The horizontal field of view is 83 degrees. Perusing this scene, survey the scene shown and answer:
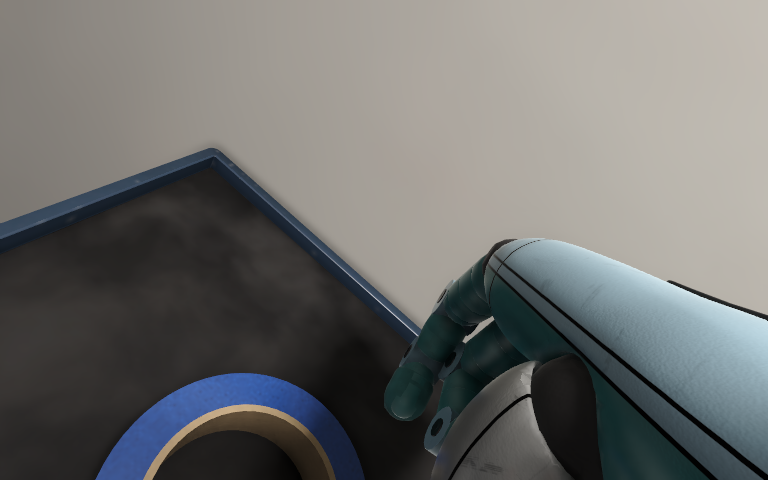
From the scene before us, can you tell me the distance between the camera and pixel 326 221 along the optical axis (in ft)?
0.999

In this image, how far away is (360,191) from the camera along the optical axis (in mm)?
281

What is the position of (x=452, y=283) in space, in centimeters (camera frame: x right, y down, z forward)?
(3.1, 1.9, 19.3)

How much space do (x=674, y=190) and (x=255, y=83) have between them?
24.5 cm

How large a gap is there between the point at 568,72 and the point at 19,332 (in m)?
0.274

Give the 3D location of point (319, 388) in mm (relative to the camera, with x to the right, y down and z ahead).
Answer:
(-37, 86, 250)

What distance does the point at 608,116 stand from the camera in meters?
0.204

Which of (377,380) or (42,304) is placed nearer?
(42,304)

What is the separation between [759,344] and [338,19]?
0.772 feet

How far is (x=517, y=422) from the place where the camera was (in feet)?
0.265

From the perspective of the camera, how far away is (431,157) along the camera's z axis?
0.250m

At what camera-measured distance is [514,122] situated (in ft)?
0.732

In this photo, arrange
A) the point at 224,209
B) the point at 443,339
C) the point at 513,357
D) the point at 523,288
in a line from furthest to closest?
the point at 224,209 → the point at 443,339 → the point at 513,357 → the point at 523,288

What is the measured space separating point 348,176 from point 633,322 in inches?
8.71

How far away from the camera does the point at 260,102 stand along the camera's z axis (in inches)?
11.15

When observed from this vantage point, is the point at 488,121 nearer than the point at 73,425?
No

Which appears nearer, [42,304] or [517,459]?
[517,459]

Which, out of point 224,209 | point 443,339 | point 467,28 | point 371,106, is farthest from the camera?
point 224,209

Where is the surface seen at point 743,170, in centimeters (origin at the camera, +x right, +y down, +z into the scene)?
(15.9, -3.1, 19.2)

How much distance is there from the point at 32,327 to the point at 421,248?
20.4 cm

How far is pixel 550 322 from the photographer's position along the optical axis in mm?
94

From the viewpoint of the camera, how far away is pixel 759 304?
0.213 m

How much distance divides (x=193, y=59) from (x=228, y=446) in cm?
24.1
